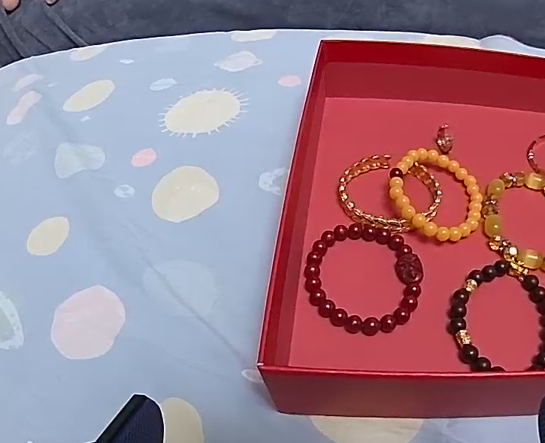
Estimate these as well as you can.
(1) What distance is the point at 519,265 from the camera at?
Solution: Roughly 215 millimetres.
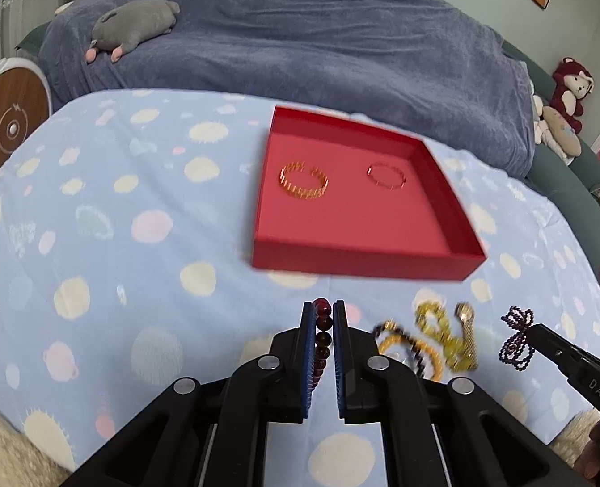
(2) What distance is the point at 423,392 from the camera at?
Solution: Roughly 64 millimetres.
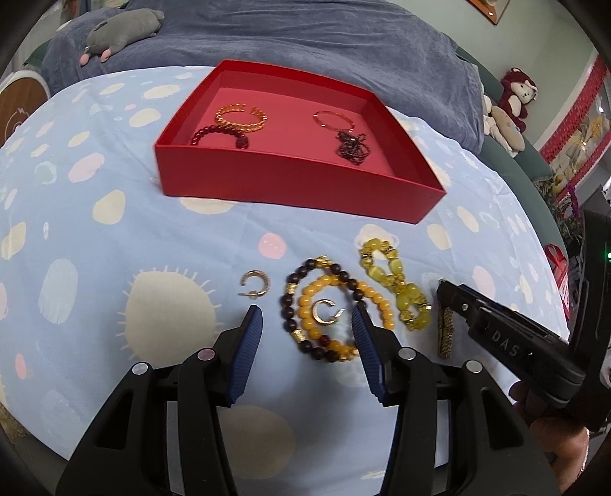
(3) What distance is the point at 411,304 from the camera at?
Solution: Roughly 168 millimetres.
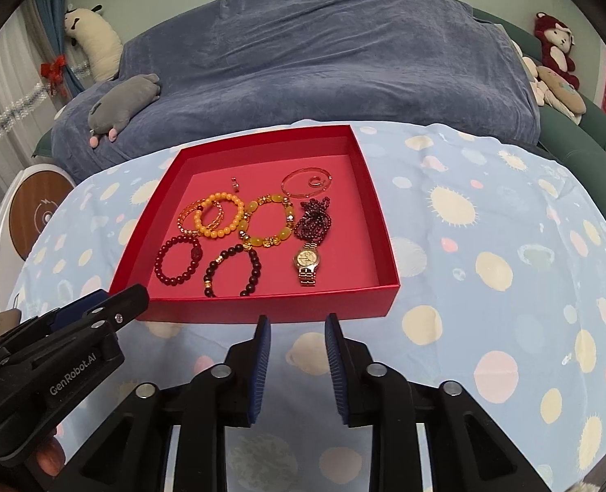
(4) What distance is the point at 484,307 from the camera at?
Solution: Roughly 180 millimetres.
